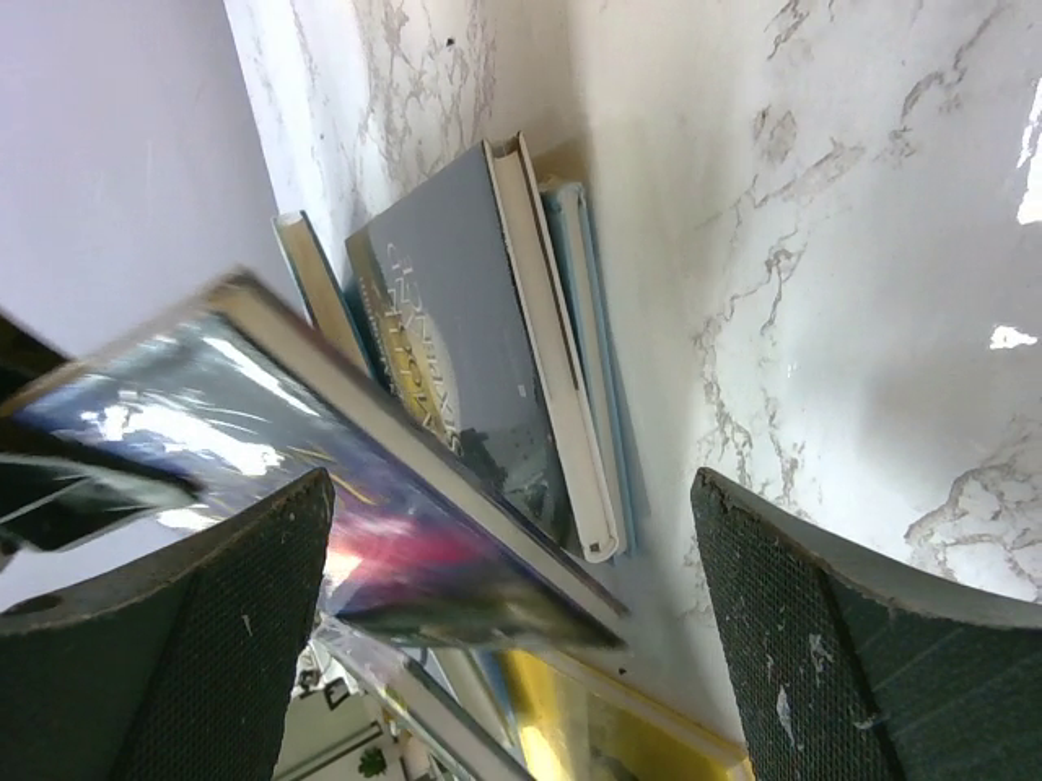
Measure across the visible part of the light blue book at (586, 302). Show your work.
Physical size: about 13.2 cm
Endpoints: (560, 181), (634, 517)
Size in the image = sqrt((634 - 560)^2 + (517 - 181)^2) = 344 px
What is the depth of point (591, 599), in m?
0.223
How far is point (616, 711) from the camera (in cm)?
28.8
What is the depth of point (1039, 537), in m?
0.127
